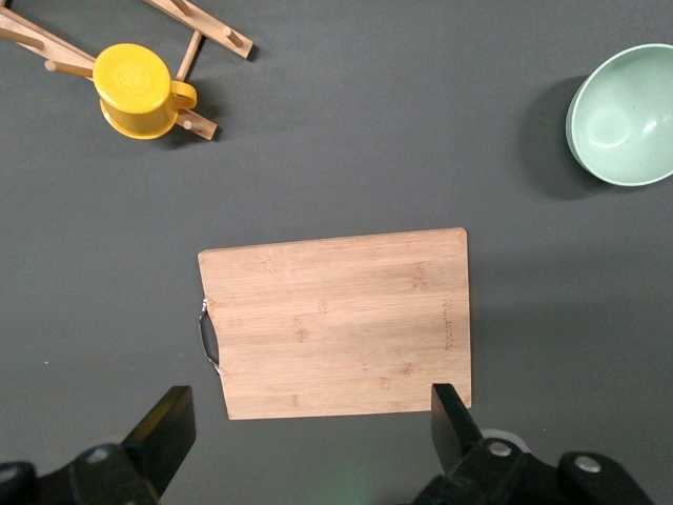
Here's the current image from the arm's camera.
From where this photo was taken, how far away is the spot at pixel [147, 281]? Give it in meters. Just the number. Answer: 0.535
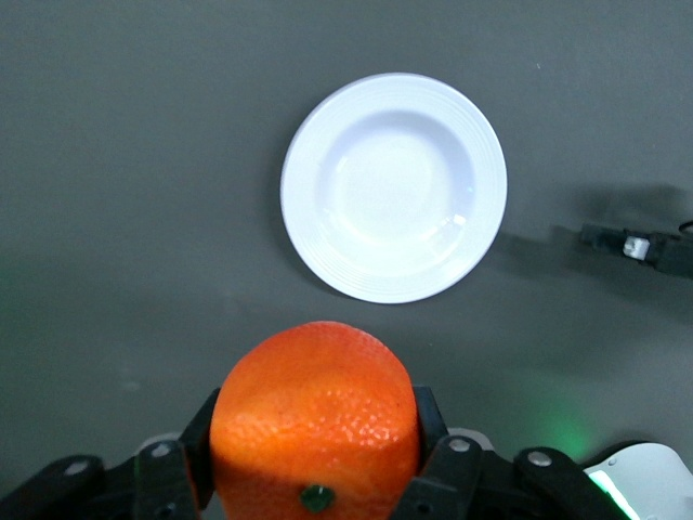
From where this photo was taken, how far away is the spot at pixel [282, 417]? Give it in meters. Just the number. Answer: 0.109
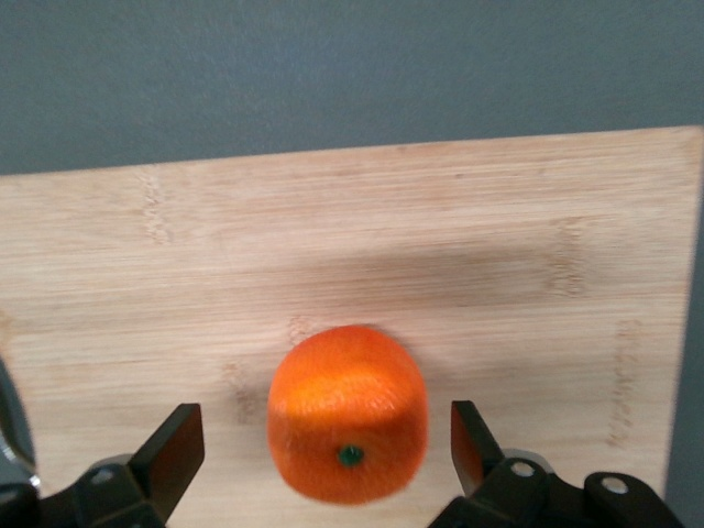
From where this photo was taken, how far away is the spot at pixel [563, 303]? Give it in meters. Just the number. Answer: 0.195
